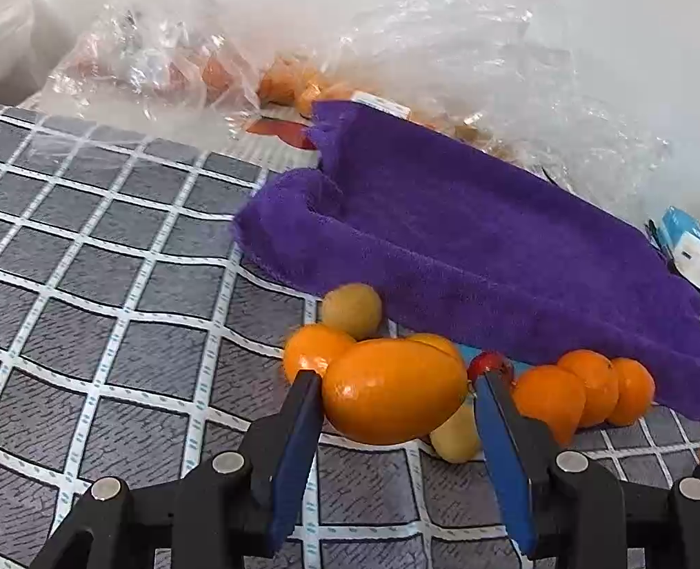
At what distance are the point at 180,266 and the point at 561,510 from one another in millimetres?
183

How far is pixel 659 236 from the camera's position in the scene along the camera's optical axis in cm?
52.1

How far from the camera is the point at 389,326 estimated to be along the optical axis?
0.686 feet

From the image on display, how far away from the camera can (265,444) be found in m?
0.083

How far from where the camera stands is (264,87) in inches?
14.59

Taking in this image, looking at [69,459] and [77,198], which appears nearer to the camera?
[69,459]

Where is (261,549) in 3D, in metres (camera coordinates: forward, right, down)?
(0.064, -0.017, 0.047)

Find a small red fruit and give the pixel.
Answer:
(490, 364)

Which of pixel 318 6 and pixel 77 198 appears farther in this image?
pixel 318 6

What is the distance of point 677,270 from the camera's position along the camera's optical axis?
0.435 meters

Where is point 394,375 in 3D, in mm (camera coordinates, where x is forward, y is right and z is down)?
(108, 11, 24)

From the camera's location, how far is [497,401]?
94mm

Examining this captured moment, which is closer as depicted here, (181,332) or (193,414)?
(193,414)

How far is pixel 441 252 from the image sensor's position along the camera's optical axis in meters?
0.267

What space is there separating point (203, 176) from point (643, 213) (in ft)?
2.081

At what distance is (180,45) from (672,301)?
1.540ft

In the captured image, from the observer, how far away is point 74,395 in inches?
5.12

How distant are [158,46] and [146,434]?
0.290 metres
